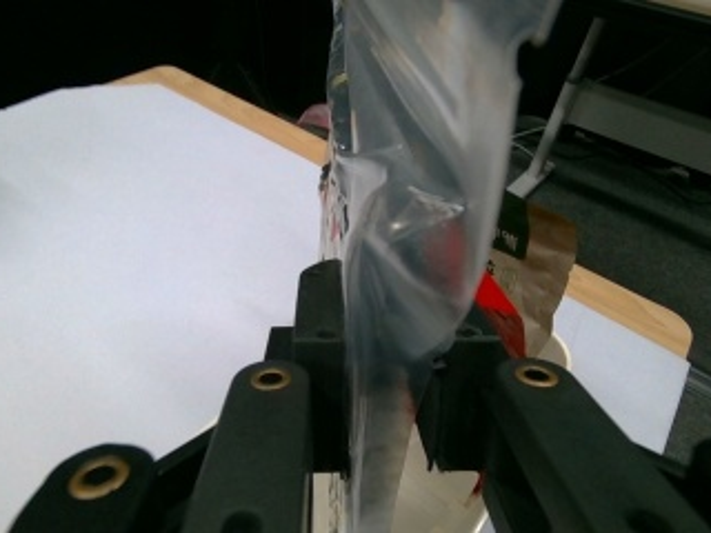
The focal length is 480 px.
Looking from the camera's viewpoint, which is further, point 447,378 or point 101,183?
point 101,183

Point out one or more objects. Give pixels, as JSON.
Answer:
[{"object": "clear bag", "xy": [421, 134]}]

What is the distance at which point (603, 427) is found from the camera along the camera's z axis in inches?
2.43

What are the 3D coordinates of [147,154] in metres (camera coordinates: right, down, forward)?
(-0.241, -0.130, 0.548)

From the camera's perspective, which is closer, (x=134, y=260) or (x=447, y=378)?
(x=447, y=378)

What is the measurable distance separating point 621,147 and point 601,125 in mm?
461

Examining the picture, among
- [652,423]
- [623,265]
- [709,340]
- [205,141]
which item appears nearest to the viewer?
[652,423]

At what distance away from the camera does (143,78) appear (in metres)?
0.697

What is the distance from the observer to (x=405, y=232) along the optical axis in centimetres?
7.2

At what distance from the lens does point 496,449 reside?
7.3 centimetres

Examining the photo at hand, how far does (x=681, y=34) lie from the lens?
917mm

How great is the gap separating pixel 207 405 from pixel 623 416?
31.1 centimetres

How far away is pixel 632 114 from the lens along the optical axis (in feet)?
5.040

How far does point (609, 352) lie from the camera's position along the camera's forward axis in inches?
16.48

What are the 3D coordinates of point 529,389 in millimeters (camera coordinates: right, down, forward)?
(25, 17, 69)

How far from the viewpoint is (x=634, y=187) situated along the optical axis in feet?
6.137

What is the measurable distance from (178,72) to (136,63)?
0.784 metres

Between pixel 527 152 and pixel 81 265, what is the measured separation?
185.6cm
